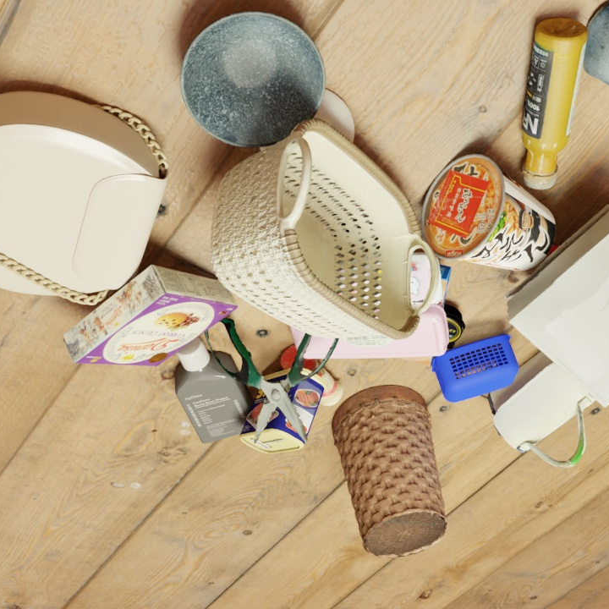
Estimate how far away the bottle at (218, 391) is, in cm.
104.6
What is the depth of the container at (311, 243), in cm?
80.4
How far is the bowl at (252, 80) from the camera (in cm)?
75.0
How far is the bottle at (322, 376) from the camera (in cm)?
107.4
